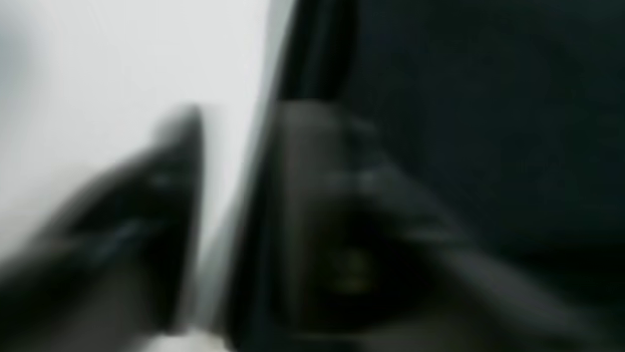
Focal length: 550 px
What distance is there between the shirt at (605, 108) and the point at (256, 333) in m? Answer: Looks like 0.137 m.
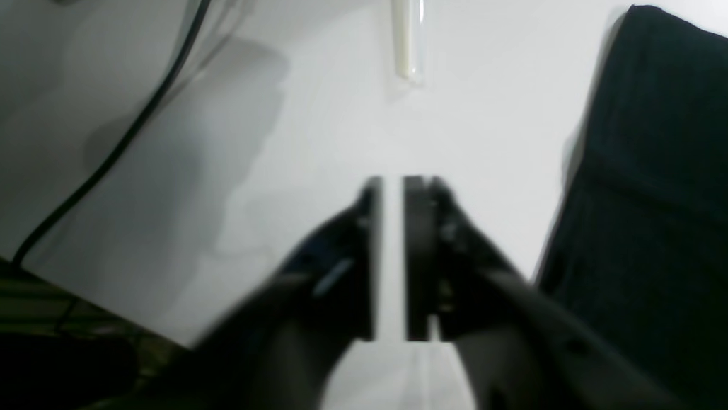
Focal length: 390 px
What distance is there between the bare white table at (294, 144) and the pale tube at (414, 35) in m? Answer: Looks like 0.125 m.
